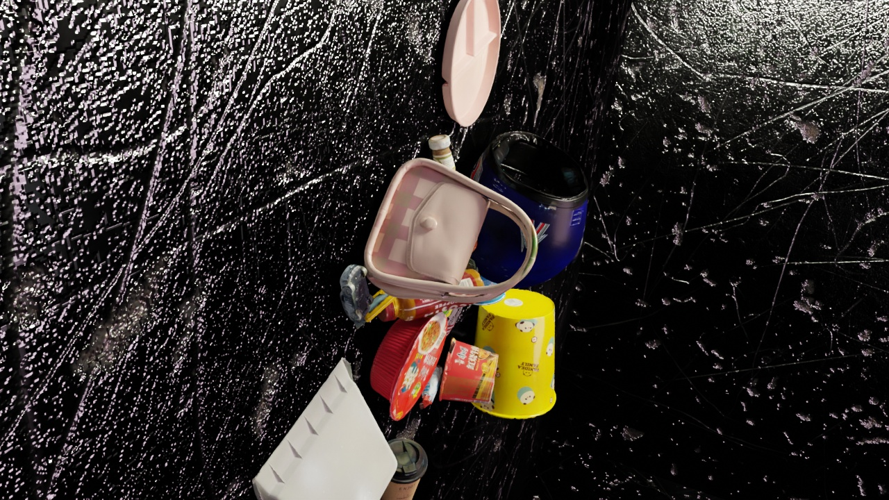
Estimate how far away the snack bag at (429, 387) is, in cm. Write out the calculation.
Edge pixels: (442, 367), (421, 409)
Actual size ≈ 9.7 cm
Size in the image = √((442 − 421)² + (409 − 367)²) = 47 px
Focal length ≈ 640 px
Distance = focal length × actual size / size in the image = 640 × 9.7 / 47 = 132.1 cm
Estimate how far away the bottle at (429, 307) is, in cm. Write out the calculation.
Edge pixels: (367, 313), (483, 284)
Actual size ≈ 19.0 cm
Size in the image = √((483 − 367)² + (313 − 284)²) = 120 px
Distance = focal length × actual size / size in the image = 640 × 19.0 / 120 = 101.3 cm
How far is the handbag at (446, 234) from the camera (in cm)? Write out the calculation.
Edge pixels: (366, 242), (537, 241)
Actual size ≈ 24.2 cm
Size in the image = √((537 − 366)² + (242 − 241)²) = 171 px
Distance = focal length × actual size / size in the image = 640 × 24.2 / 171 = 90.6 cm
